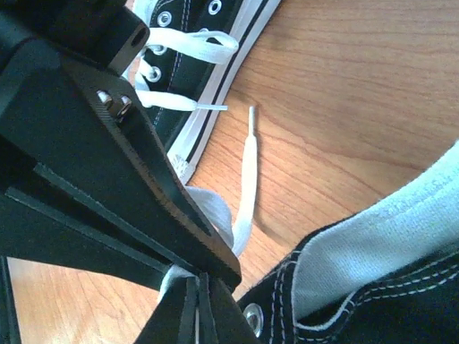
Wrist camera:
Rebuilding this photo as paper cutout layers, should the shoe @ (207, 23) be placed behind the metal eyelet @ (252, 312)?

yes

If pixels are streamed from the bottom row upward, does the shoe arrive before the metal eyelet?

no

Suppose you list the objects from nearest to farthest relative to the camera. Is the metal eyelet listed later than the shoe?

no

Trimming the picture strip by strip from its top, does the white sole survive longer than the metal eyelet?

no

